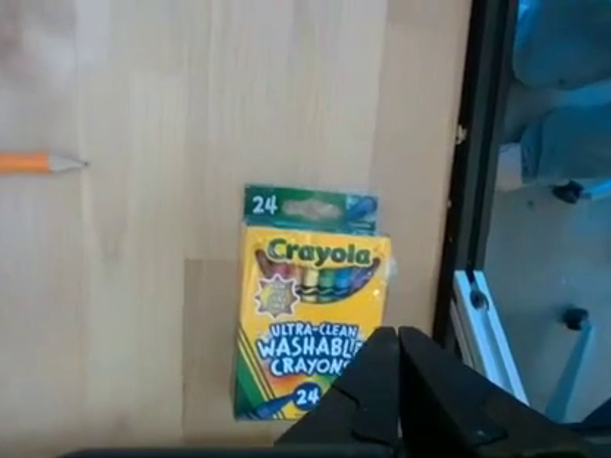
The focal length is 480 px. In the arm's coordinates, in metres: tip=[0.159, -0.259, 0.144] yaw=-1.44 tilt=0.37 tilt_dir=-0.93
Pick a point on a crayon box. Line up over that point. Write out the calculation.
Crayon box: pixel (316, 272)
Spot straight below the gripper: (287, 268)
Gap right in the picture: about 0.014 m
Gap up in the picture: about -0.003 m
Picture right, in the arm's axes = (cos(yaw), sin(yaw)) = (cos(-1.44), sin(-1.44)) = (0.130, -0.991)
Picture up, in the arm's axes = (-sin(yaw), cos(yaw)) = (0.991, 0.130)
Move = gap right * picture right + gap up * picture up = 0.014 * (0.130, -0.991) + (-0.003) * (0.991, 0.130) = (-0.001, -0.014) m
New position = tip + move = (0.159, -0.259) + (-0.001, -0.014) = (0.158, -0.273) m
Length of the move = sqrt((-0.001)^2 + (-0.014)^2) = 0.014 m
Lined up before moving (within 0.02 m)? 0.014 < 0.02, so yes
